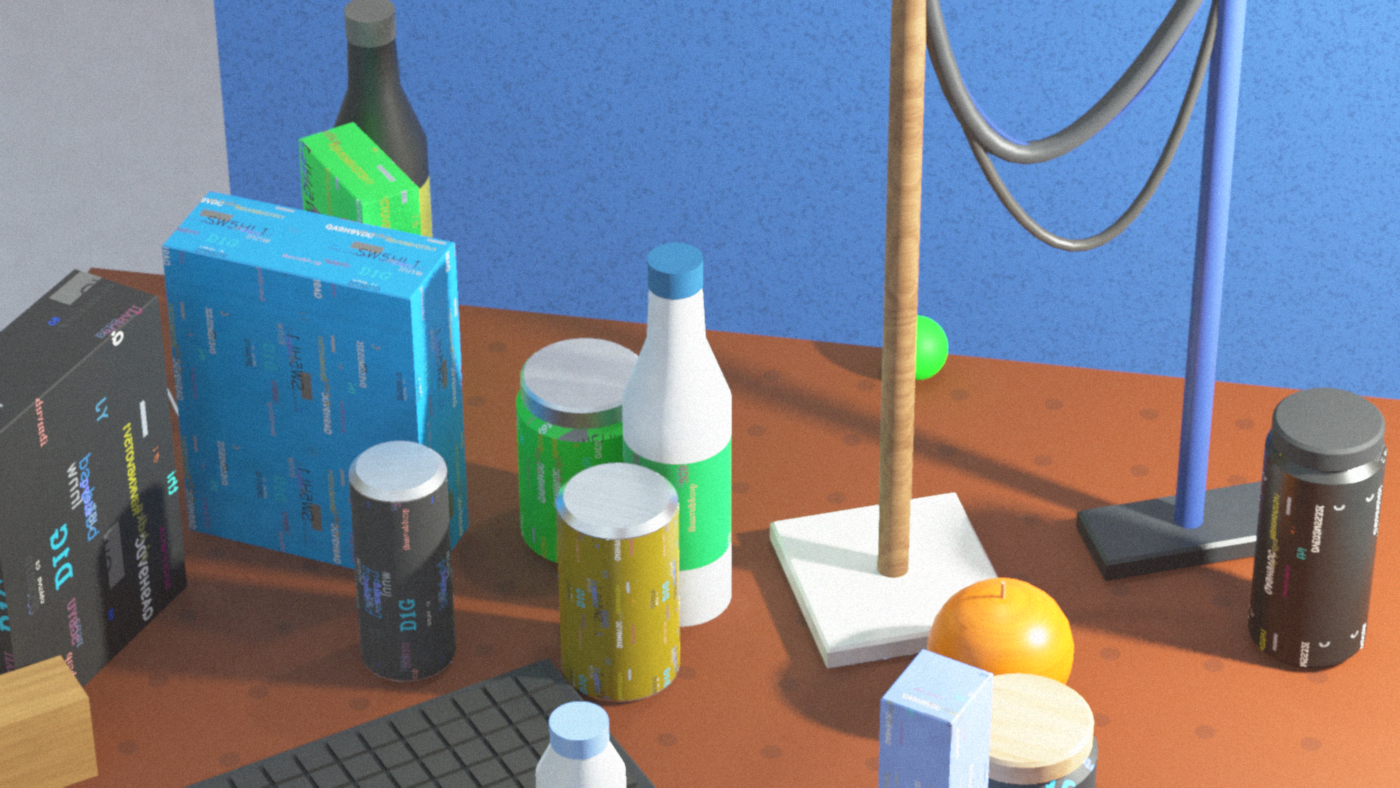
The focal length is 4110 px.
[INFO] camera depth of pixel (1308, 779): 2.2 metres
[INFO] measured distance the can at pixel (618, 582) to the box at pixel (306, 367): 0.2 metres
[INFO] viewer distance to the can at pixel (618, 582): 2.2 metres
